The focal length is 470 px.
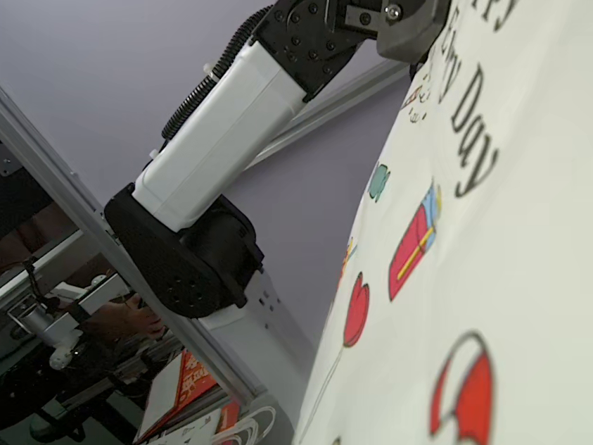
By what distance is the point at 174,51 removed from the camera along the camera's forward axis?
2.393 feet

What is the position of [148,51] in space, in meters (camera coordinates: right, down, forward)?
(-0.202, -0.230, 0.733)

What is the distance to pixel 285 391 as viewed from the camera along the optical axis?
48.6 cm

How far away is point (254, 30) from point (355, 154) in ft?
1.573

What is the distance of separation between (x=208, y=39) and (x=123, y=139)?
0.650 ft

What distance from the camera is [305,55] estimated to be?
0.289m

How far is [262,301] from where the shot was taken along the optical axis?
0.458 meters

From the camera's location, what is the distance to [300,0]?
27.3 cm

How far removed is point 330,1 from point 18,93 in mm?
690

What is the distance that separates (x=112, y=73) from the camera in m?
0.750

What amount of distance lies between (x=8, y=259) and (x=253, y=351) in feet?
2.080

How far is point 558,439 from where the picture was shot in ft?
0.207

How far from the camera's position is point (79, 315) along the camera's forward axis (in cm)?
93.6

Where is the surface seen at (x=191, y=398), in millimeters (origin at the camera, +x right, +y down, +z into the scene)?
(-208, 346, 1086)

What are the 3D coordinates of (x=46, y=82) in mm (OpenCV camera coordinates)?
(-345, -188, 763)

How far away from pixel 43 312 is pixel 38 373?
0.655 m

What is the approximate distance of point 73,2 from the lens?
2.347ft
